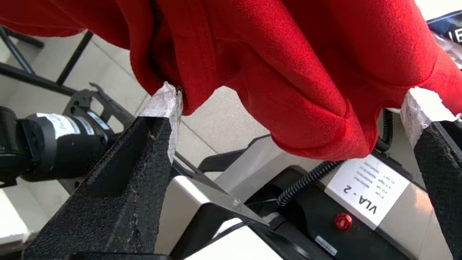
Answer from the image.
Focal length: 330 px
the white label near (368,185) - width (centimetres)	10.1
